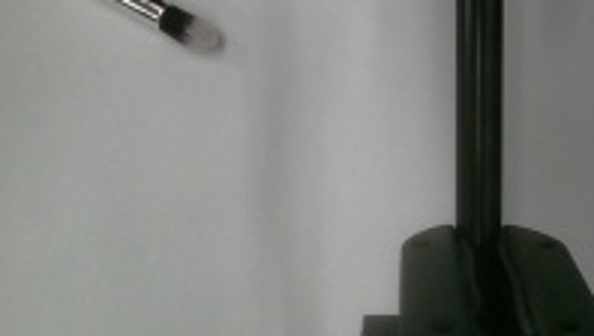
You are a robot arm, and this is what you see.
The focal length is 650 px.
Input: Distance of the stiff makeup brush located at x=475, y=61 from the lens?
Output: 3.3 inches.
Input: What is the Euclidean distance between point x=43, y=112 and the stiff makeup brush located at x=475, y=61?
Output: 4.9 inches.
Input: how far away is point x=571, y=169 from the camera in this shot
Output: 6.4 inches.
Input: I want to know how far point x=571, y=169 is from point x=247, y=88.
Output: 3.4 inches.
Input: For this image, determine the depth of point x=130, y=79.
Output: 6.9 inches.
Input: What distance separates point x=130, y=79 from point x=562, y=178?
Output: 4.4 inches.
Input: Find the depth of point x=247, y=88.
Output: 6.8 inches.
